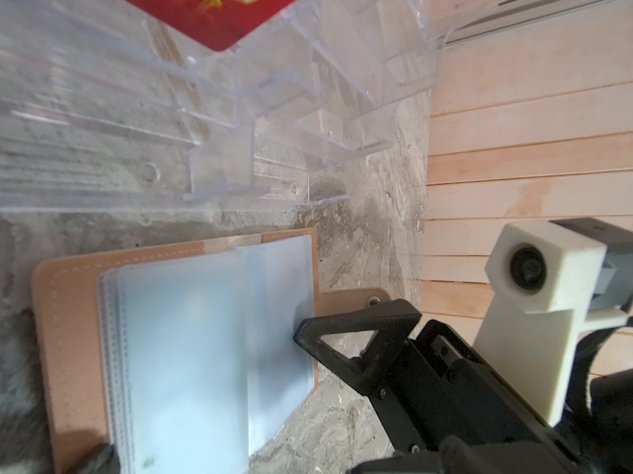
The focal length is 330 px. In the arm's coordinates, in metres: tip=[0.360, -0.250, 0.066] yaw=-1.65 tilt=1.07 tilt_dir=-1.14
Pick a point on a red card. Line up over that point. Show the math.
Red card: at (216, 5)
Spot straight below the gripper: (174, 416)
Offset right in the picture ≈ -0.018 m, after correcting for the viewing angle (in raw pixels, the point is right of the landing spot)
Offset up in the picture ≈ 0.113 m
Picture right, in the arm's axes = (cos(yaw), sin(yaw)) = (cos(-1.65), sin(-1.65)) = (-0.079, -0.997)
Picture up, in the arm's axes = (-sin(yaw), cos(yaw)) = (0.997, -0.079)
Move = offset right × picture right + offset up × picture up = -0.018 × (-0.079, -0.997) + 0.113 × (0.997, -0.079) = (0.114, 0.009) m
New position = tip + move = (0.360, -0.250) + (0.114, 0.009) = (0.474, -0.241) m
Distance to move = √(0.114² + 0.009²) = 0.114 m
Lined up already (within 0.02 m)? 0.114 ≥ 0.02, so no
